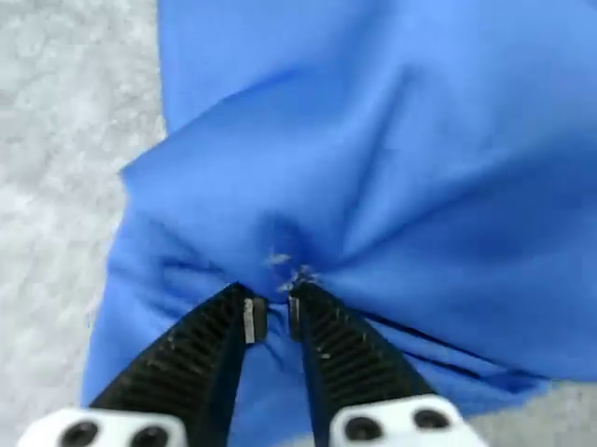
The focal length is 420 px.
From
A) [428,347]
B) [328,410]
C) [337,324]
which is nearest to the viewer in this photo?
[328,410]

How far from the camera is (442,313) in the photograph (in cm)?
13.0

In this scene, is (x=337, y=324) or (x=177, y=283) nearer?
(x=337, y=324)

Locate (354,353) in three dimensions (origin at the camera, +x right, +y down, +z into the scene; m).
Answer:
(0.015, 0.030, 0.094)

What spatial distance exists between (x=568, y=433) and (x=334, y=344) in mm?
95

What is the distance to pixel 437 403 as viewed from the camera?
7.7 cm

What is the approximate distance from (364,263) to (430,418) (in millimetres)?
59

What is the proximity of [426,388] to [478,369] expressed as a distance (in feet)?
0.188

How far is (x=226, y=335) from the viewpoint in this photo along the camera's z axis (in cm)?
10.1

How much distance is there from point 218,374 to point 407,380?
3.9cm

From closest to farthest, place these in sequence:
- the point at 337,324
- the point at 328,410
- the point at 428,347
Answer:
the point at 328,410 → the point at 337,324 → the point at 428,347

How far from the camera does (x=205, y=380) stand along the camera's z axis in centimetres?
8.7

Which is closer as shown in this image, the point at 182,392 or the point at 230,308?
the point at 182,392

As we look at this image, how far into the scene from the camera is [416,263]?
0.426 ft

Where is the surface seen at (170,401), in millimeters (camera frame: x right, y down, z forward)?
(-22, 35, 82)

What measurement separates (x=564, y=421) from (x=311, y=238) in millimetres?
99

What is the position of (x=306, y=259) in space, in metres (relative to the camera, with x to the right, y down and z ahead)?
(0.006, 0.013, 0.130)

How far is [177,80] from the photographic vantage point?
0.144 m

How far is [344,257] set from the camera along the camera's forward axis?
130mm

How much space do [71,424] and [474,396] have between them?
111mm

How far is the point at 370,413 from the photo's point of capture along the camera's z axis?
0.075 m

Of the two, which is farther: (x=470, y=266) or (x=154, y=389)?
(x=470, y=266)

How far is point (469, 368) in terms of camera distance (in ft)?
0.430
